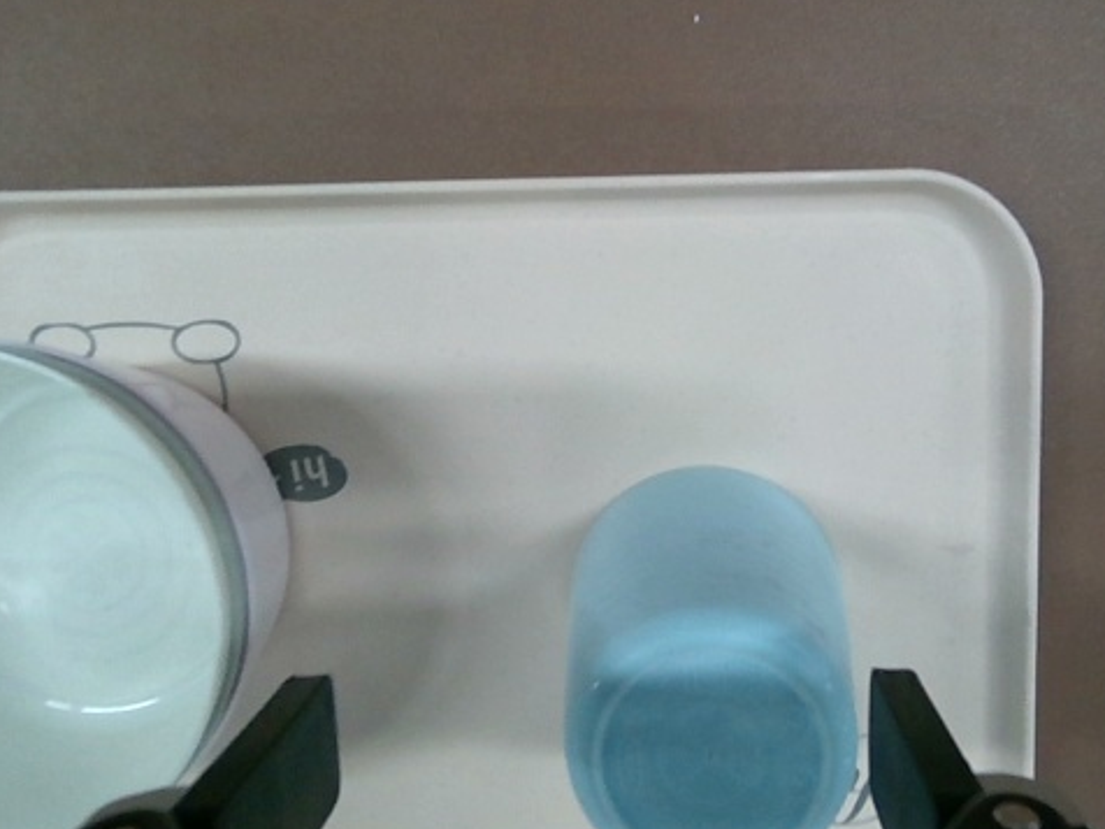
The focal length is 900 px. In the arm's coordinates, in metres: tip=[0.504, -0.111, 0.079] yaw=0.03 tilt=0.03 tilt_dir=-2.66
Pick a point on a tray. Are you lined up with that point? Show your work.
Tray: pixel (458, 363)
Spot straight below the gripper: (607, 689)
Offset right in the picture ≈ -0.048 m
Offset up in the picture ≈ 0.050 m
Picture right, in the arm's axes = (cos(yaw), sin(yaw)) = (cos(0.03), sin(0.03)) = (1.000, 0.030)
Picture up, in the arm's axes = (-sin(yaw), cos(yaw)) = (-0.030, 1.000)
Move = offset right × picture right + offset up × picture up = -0.048 × (1.000, 0.030) + 0.050 × (-0.030, 1.000) = (-0.050, 0.049) m
Target = tip + move = (0.504, -0.111) + (-0.050, 0.049) = (0.454, -0.062) m
Length of the move = √((-0.050)² + 0.049²) = 0.070 m
Lined up (within 0.02 m)? 0.070 ≥ 0.02, so no
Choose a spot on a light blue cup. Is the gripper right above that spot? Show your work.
Light blue cup: pixel (711, 727)
Spot straight below the gripper: (607, 689)
Offset right in the picture ≈ 0.019 m
Offset up in the picture ≈ -0.003 m
Picture right, in the arm's axes = (cos(yaw), sin(yaw)) = (cos(0.03), sin(0.03)) = (1.000, 0.030)
Picture up, in the arm's axes = (-sin(yaw), cos(yaw)) = (-0.030, 1.000)
Move = offset right × picture right + offset up × picture up = 0.019 × (1.000, 0.030) + (-0.003) × (-0.030, 1.000) = (0.019, -0.002) m
Target = tip + move = (0.504, -0.111) + (0.019, -0.002) = (0.523, -0.113) m
Length of the move = √(0.019² + (-0.002)²) = 0.019 m
Lined up (within 0.02 m)? 0.019 < 0.02, so yes
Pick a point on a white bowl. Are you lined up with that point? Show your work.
White bowl: pixel (103, 549)
Spot straight below the gripper: (607, 689)
Offset right in the picture ≈ -0.141 m
Offset up in the picture ≈ 0.004 m
Picture right, in the arm's axes = (cos(yaw), sin(yaw)) = (cos(0.03), sin(0.03)) = (1.000, 0.030)
Picture up, in the arm's axes = (-sin(yaw), cos(yaw)) = (-0.030, 1.000)
Move = offset right × picture right + offset up × picture up = -0.141 × (1.000, 0.030) + 0.004 × (-0.030, 1.000) = (-0.141, 0.000) m
Target = tip + move = (0.504, -0.111) + (-0.141, 0.000) = (0.363, -0.111) m
Length of the move = √((-0.141)² + 0.000²) = 0.141 m
Lined up (within 0.02 m)? 0.141 ≥ 0.02, so no
